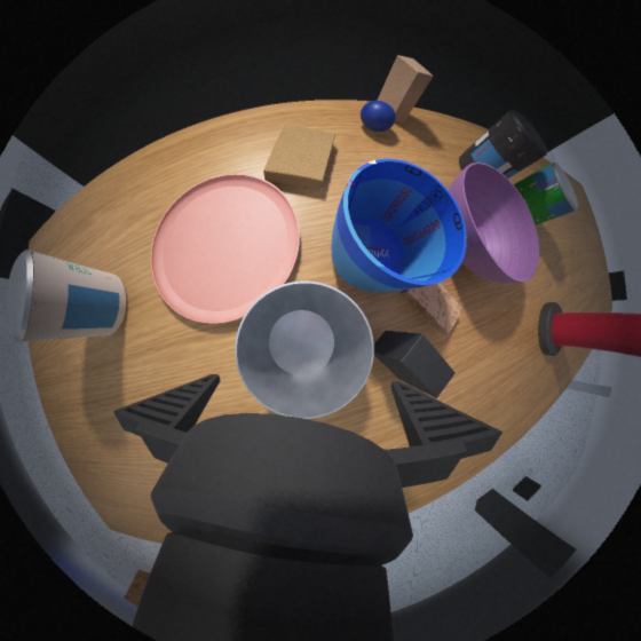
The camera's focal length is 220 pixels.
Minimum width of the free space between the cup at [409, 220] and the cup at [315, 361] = 1.8 cm
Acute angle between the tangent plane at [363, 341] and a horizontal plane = 86°
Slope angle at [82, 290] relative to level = 90°
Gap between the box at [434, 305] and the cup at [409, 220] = 0.9 cm
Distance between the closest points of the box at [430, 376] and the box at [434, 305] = 3.7 cm
